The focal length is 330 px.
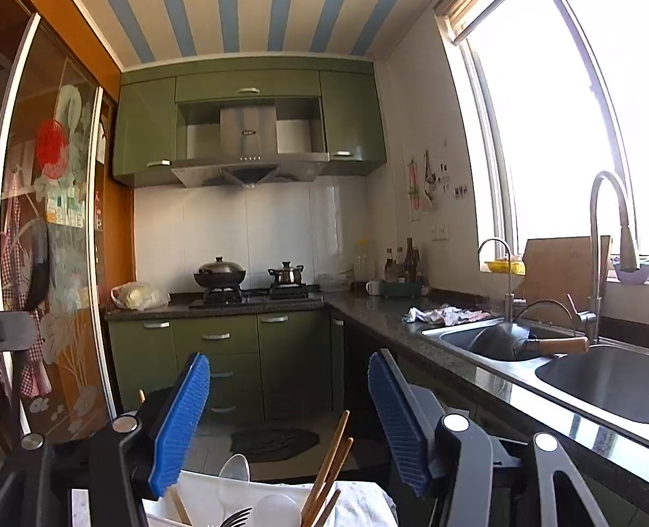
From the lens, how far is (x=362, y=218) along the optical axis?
97.81 inches

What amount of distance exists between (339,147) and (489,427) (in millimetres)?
1865

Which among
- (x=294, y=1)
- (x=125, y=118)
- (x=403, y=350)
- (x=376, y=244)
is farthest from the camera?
(x=376, y=244)

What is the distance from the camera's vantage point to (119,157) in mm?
1748

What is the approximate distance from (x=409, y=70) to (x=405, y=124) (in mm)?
359

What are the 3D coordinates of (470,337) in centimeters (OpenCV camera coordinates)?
(45.7, 22.0, 93.7)

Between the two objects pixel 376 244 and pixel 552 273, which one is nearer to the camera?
pixel 552 273

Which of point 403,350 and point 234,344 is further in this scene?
point 234,344

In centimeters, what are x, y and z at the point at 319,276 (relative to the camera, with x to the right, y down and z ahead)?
(-3.5, 9.3, 239.6)

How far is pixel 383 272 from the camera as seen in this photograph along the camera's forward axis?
2175mm

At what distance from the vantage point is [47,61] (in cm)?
88.6

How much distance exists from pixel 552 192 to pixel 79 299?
221.2cm

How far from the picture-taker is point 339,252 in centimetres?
244.1

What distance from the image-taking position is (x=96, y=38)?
1250 mm

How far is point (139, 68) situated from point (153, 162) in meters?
0.757

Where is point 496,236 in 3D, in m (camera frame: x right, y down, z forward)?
(0.808, -0.133, 1.400)

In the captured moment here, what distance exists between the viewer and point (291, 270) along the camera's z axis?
205.5cm

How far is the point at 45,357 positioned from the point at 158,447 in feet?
4.826

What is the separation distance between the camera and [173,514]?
0.205 metres

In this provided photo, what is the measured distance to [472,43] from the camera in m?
1.329

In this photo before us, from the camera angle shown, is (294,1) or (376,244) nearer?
(294,1)

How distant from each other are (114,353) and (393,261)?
5.696 ft

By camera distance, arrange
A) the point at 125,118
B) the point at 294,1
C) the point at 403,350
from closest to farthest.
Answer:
the point at 403,350 → the point at 294,1 → the point at 125,118
